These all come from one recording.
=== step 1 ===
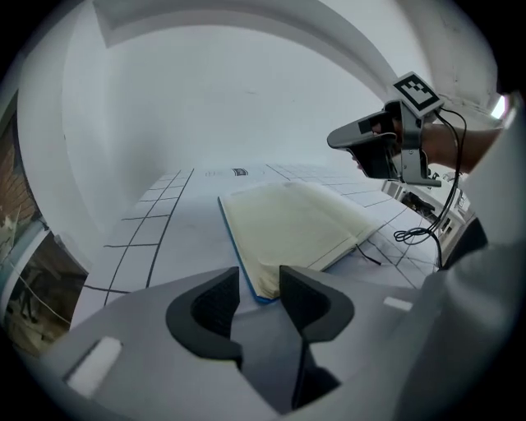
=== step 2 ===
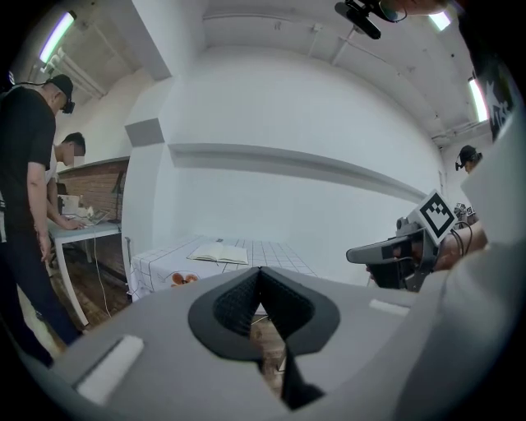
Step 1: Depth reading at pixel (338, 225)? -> 7.1 inches
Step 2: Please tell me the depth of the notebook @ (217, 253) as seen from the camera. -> 23.3 inches
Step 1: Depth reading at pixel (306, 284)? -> 2.8 inches
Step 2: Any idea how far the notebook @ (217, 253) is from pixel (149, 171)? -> 33.6 inches
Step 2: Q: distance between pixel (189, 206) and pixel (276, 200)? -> 29.2 inches
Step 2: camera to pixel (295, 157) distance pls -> 38.8 inches
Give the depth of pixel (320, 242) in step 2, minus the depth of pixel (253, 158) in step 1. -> 21.8 inches
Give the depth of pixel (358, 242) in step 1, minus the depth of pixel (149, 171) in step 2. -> -24.0 inches
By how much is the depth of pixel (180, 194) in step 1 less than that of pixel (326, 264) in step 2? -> 32.3 inches
